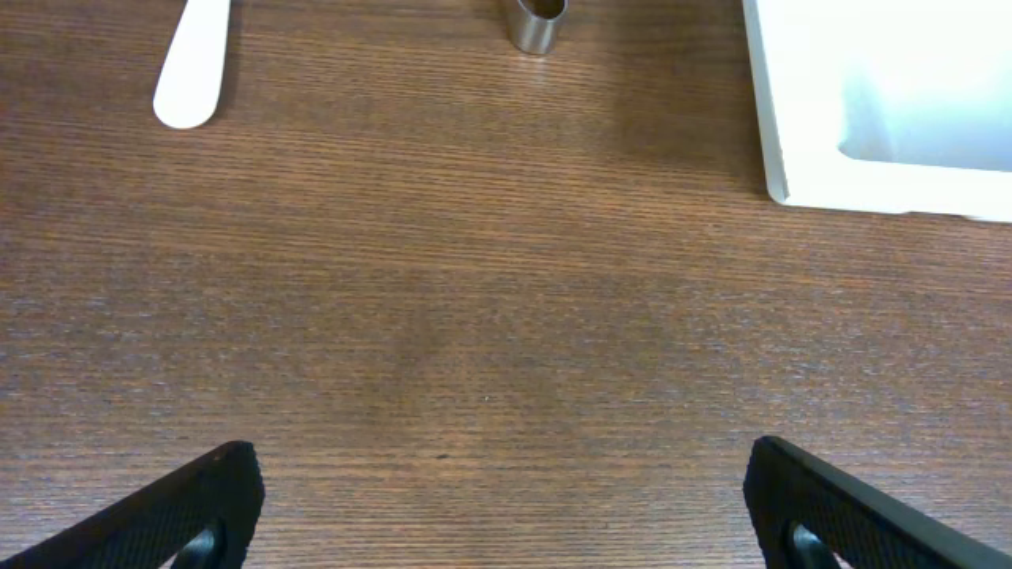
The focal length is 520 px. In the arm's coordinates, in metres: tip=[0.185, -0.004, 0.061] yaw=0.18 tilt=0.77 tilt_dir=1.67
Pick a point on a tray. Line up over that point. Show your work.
Tray: at (762, 95)
Going straight down, the gripper lands at: (485, 460)
Offset right in the picture ≈ 0.087 m
Offset up in the picture ≈ 0.114 m
Picture right, in the arm's axes = (cos(yaw), sin(yaw)) = (cos(0.18), sin(0.18)) = (0.984, 0.179)
Picture up, in the arm's axes = (-sin(yaw), cos(yaw)) = (-0.179, 0.984)
Move = offset right * picture right + offset up * picture up = 0.087 * (0.984, 0.179) + 0.114 * (-0.179, 0.984) = (0.065, 0.128) m
Target = tip + move = (0.185, -0.004) + (0.065, 0.128) = (0.250, 0.124) m
Length of the move = sqrt(0.065^2 + 0.128^2) = 0.144 m
Already lined up (within 0.02 m)? 0.144 >= 0.02, so no
